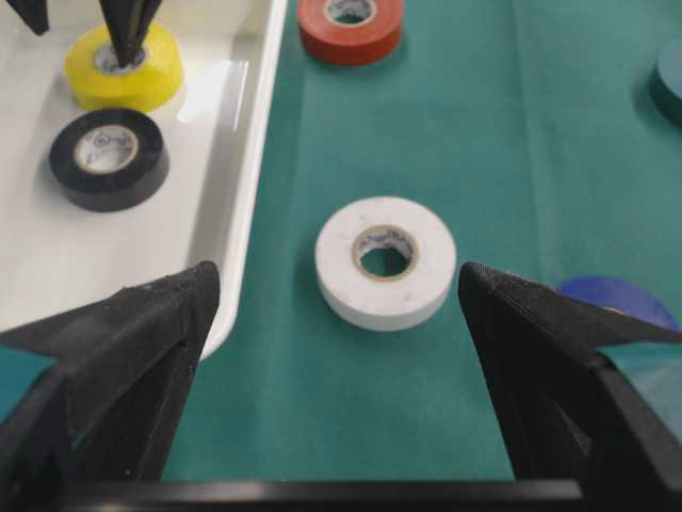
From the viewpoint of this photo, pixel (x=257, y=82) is 410 mm away.
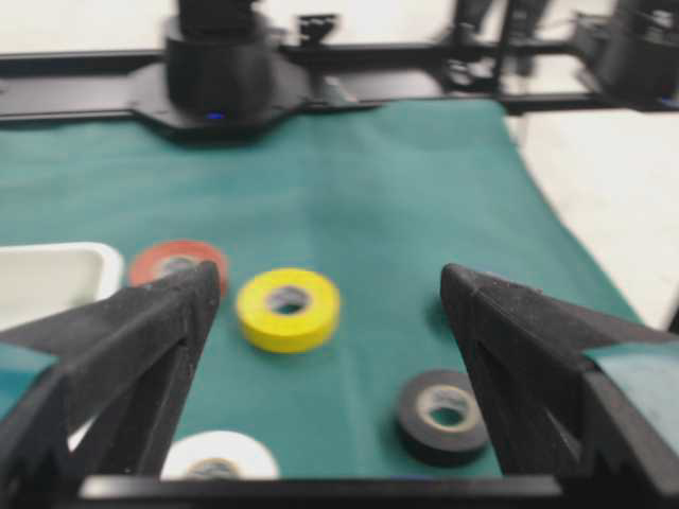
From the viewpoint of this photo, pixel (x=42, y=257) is 517 mm away.
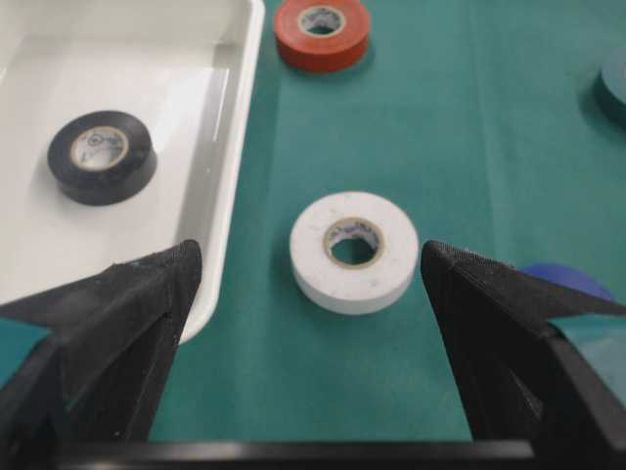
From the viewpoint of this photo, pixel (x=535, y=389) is 102 mm away.
